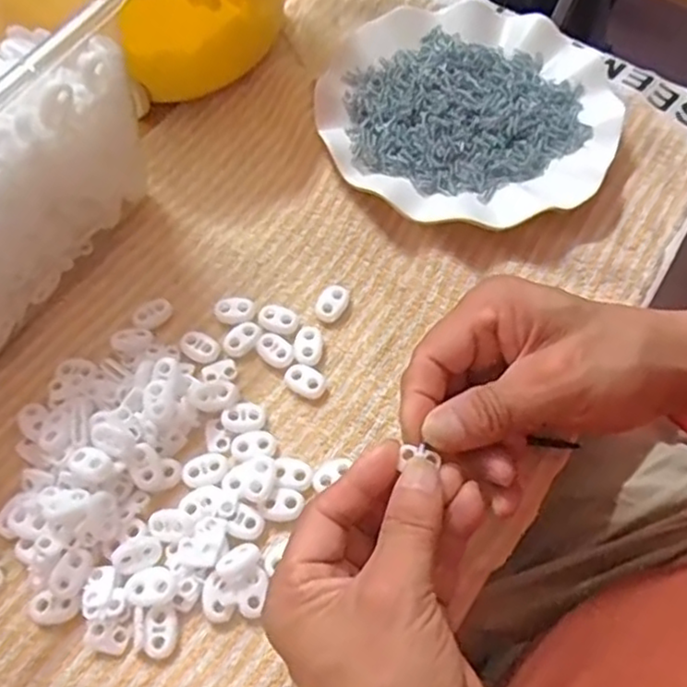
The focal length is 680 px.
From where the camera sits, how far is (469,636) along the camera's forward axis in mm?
352

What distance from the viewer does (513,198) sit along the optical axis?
403mm

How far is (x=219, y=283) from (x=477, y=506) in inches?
7.69

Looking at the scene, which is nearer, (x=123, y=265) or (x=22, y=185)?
(x=22, y=185)

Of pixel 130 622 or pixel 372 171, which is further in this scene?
pixel 372 171

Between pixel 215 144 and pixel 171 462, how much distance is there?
0.216m

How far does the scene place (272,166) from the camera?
43.6 centimetres

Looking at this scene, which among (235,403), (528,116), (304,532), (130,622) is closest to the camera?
(304,532)

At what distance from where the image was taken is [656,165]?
0.426 meters

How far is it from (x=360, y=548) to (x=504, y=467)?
7.1 cm

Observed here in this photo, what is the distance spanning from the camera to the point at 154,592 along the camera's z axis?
0.299 m

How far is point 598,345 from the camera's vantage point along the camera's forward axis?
0.904 ft

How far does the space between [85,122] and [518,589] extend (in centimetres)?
32.1

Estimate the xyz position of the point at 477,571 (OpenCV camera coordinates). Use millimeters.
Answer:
(62, 105, 314)

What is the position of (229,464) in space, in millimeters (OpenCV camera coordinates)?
(-57, 60, 336)

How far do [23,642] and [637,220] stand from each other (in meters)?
0.396

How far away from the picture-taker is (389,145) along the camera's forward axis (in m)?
0.413

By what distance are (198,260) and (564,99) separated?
0.252 meters

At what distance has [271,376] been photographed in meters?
0.363

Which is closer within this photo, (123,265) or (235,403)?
(235,403)

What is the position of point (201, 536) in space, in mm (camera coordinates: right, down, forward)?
(-66, 90, 313)

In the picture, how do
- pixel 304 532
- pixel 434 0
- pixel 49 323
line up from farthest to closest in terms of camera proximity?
pixel 434 0
pixel 49 323
pixel 304 532

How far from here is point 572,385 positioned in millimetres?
271
